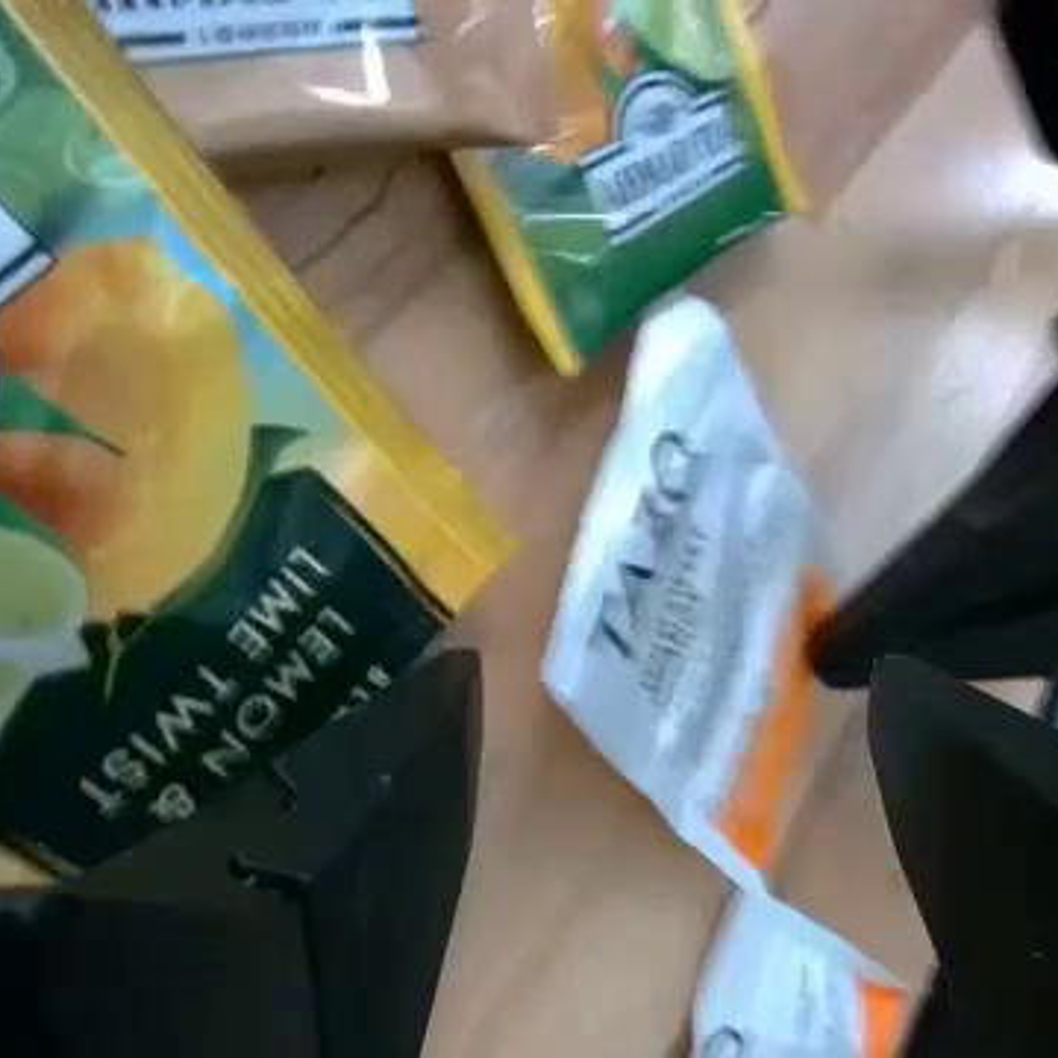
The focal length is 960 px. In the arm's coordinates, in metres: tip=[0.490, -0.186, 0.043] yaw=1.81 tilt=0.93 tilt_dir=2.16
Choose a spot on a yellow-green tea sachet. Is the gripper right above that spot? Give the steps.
Yellow-green tea sachet: pixel (77, 539)
Where the gripper would land: (545, 676)
Gap right in the picture ≈ -0.056 m
Gap up in the picture ≈ 0.021 m
Picture right, in the arm's axes = (cos(yaw), sin(yaw)) = (cos(1.81), sin(1.81)) = (-0.237, 0.972)
Picture up, in the arm's axes = (-sin(yaw), cos(yaw)) = (-0.972, -0.237)
Move = gap right * picture right + gap up * picture up = -0.056 * (-0.237, 0.972) + 0.021 * (-0.972, -0.237) = (-0.007, -0.059) m
Goal = tip + move = (0.490, -0.186) + (-0.007, -0.059) = (0.483, -0.245) m
Distance to move = sqrt((-0.007)^2 + (-0.059)^2) = 0.059 m
Lined up (within 0.02 m)? 0.059 >= 0.02, so no
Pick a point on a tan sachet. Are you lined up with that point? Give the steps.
Tan sachet: pixel (286, 74)
Where the gripper would land: (545, 676)
Gap right in the picture ≈ -0.039 m
Gap up in the picture ≈ 0.063 m
Picture right, in the arm's axes = (cos(yaw), sin(yaw)) = (cos(1.81), sin(1.81)) = (-0.237, 0.972)
Picture up, in the arm's axes = (-sin(yaw), cos(yaw)) = (-0.972, -0.237)
Move = gap right * picture right + gap up * picture up = -0.039 * (-0.237, 0.972) + 0.063 * (-0.972, -0.237) = (-0.052, -0.053) m
Goal = tip + move = (0.490, -0.186) + (-0.052, -0.053) = (0.438, -0.239) m
Distance to move = sqrt((-0.052)^2 + (-0.053)^2) = 0.074 m
Lined up (within 0.02 m)? 0.074 >= 0.02, so no
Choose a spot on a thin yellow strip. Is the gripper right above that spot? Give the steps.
Thin yellow strip: pixel (442, 568)
Where the gripper would land: (545, 676)
Gap right in the picture ≈ -0.018 m
Gap up in the picture ≈ 0.016 m
Picture right, in the arm's axes = (cos(yaw), sin(yaw)) = (cos(1.81), sin(1.81)) = (-0.237, 0.972)
Picture up, in the arm's axes = (-sin(yaw), cos(yaw)) = (-0.972, -0.237)
Move = gap right * picture right + gap up * picture up = -0.018 * (-0.237, 0.972) + 0.016 * (-0.972, -0.237) = (-0.011, -0.021) m
Goal = tip + move = (0.490, -0.186) + (-0.011, -0.021) = (0.479, -0.207) m
Distance to move = sqrt((-0.011)^2 + (-0.021)^2) = 0.024 m
Lined up (within 0.02 m)? 0.024 >= 0.02, so no
